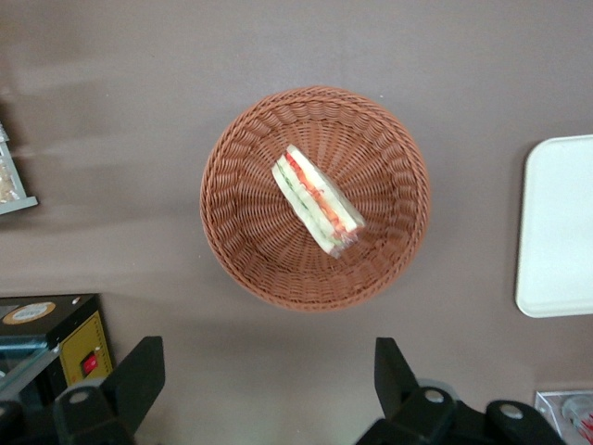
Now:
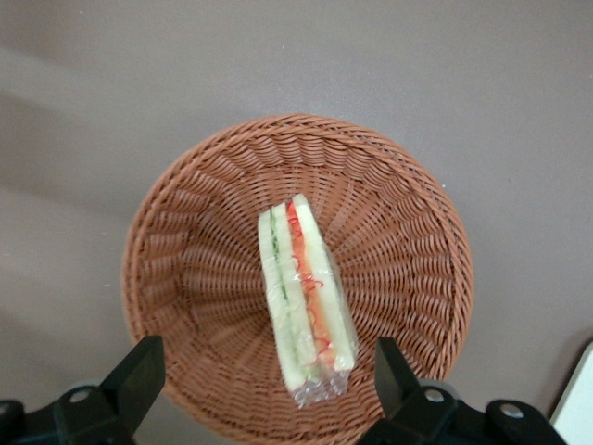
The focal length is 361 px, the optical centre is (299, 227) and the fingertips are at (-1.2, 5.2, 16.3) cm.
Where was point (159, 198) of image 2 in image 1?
[209, 185]
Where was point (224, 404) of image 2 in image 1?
[303, 294]
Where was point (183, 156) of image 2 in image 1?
[211, 154]
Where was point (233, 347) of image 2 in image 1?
[293, 259]
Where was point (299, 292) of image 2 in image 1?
[312, 200]
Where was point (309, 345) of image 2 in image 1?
[327, 224]
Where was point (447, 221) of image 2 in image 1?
[385, 119]
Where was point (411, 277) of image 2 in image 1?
[385, 166]
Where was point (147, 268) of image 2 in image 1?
[220, 231]
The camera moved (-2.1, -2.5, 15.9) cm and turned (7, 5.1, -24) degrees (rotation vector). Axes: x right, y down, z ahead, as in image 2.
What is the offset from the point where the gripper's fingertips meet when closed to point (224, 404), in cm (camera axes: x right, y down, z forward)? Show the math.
Same point in image 1: (303, 294)
Lens distortion: small
Corrected for the turn = (303, 294) rotated by (-7, -5.1, 24) degrees = (233, 329)
Parallax in y = 329 - 404 = -75 px
Pixels from centre = 329 - 227 = 102 px
Depth = (focal length * move down - pixels from centre * move ahead) / parallax = (361 * (-2.5) - 102 * 15.9) / (-75) = (-902.5 - 1621.8) / (-75) = -2524.3 / (-75) = 33.7 cm
Right of the camera = (x - centre x) * depth / focal length = (224 - 299) * 33.7 / 361 = -7.0 cm
Down from the camera = (y - centre y) * depth / focal length = (404 - 227) * 33.7 / 361 = 16.5 cm
From the fingertips = (right, down, depth) - fingertips = (-7.0, 16.5, 33.7) - (-1.2, 5.2, 16.3) = (-5.8, 11.3, 17.4) cm
Is that point where the fingertips would close? no
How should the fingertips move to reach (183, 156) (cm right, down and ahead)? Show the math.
Same point in image 1: (211, 154)
Lens distortion: small
Corrected for the turn = (211, 154) rotated by (-7, -5.1, 24) degrees = (208, 161)
Parallax in x = 208 - 183 = 25 px
Pixels from centre = 208 - 299 = -91 px
Depth = (focal length * move right - pixels from centre * move ahead) / parallax = (361 * (-2.1) - (-91) * 15.9) / 25 = (-758.1 - (-1446.9)) / 25 = 688.8 / 25 = 27.6 cm
Right of the camera = (x - centre x) * depth / focal length = (183 - 299) * 27.6 / 361 = -8.9 cm
Down from the camera = (y - centre y) * depth / focal length = (156 - 227) * 27.6 / 361 = -5.4 cm
From the fingertips = (right, down, depth) - fingertips = (-8.9, -5.4, 27.6) - (-1.2, 5.2, 16.3) = (-7.7, -10.6, 11.3) cm
Is that point where the fingertips would close? no
